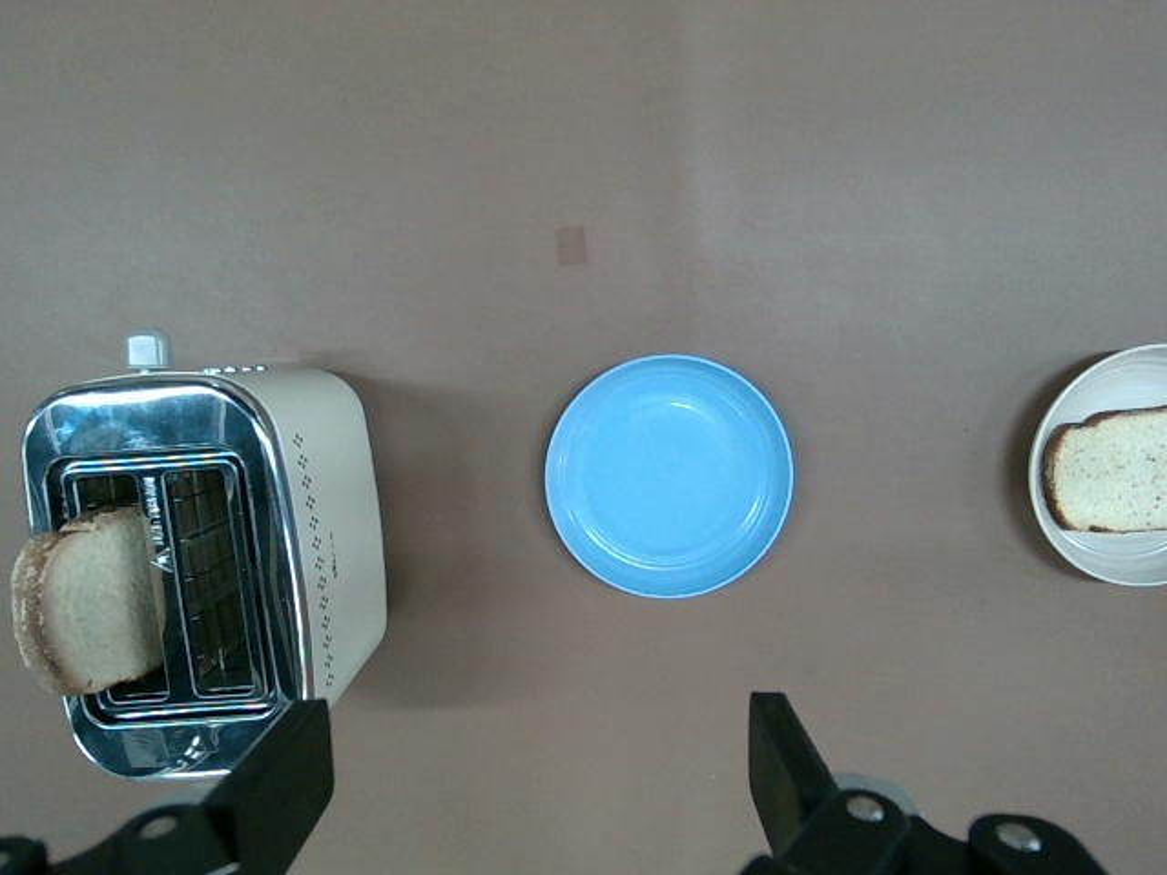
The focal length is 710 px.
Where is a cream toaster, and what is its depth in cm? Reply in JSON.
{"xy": [321, 529], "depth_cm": 45.6}
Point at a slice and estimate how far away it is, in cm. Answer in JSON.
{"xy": [1107, 471], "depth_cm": 56.9}
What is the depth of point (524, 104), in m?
0.551
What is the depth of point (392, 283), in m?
0.569
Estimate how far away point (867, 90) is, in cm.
54.9
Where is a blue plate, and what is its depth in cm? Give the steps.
Location: (670, 476)
Edges: (546, 476), (794, 476)
Span in the image = 794 - 546 = 248 px
True span ≈ 19.9 cm
Depth = focal length * true span / span in the image = 710 * 19.9 / 248 = 57.0 cm
